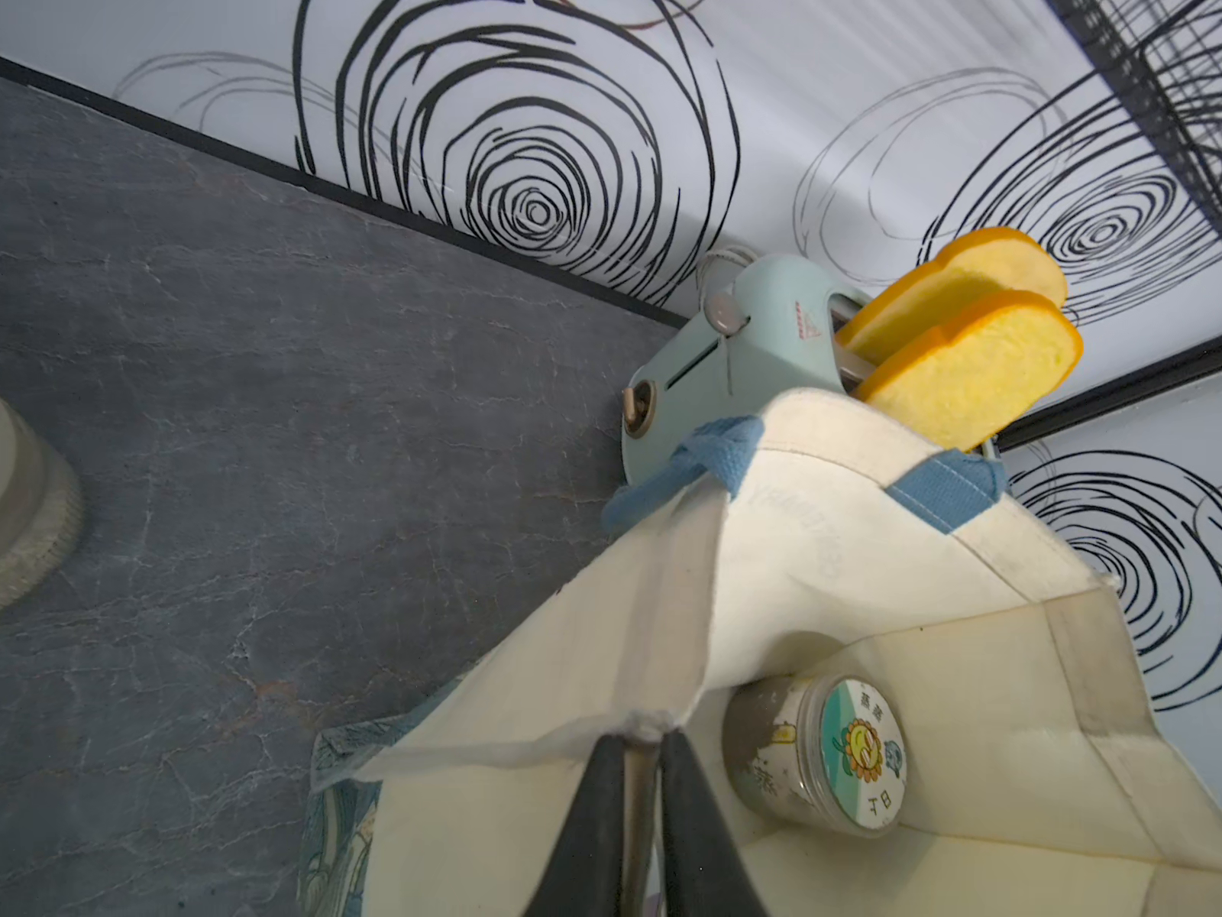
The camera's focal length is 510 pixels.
* **object width the sunflower-lidded jar @ (809, 737):** 10.8 cm
